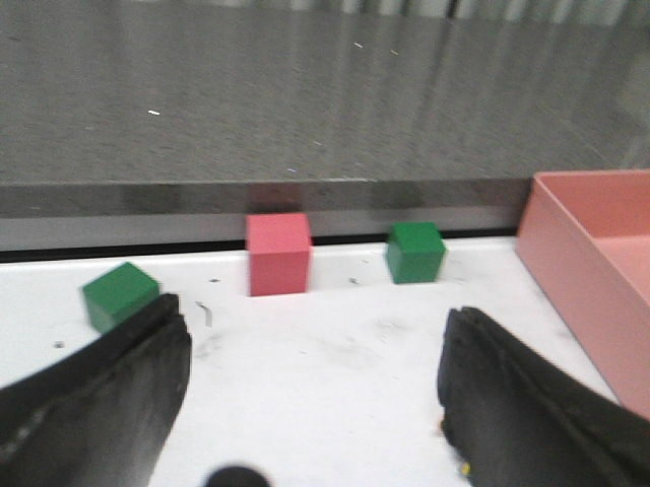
Which sits further from the lens, pixel (87, 305) or pixel (516, 238)?
pixel (516, 238)
From the camera's point of view, which is nearer: pixel (87, 448) or pixel (258, 369)?
pixel (87, 448)
please estimate depth for pixel (295, 327)
~0.478 m
Looking from the camera, how much further away is pixel (636, 219) than pixel (250, 270)?
~0.133 m
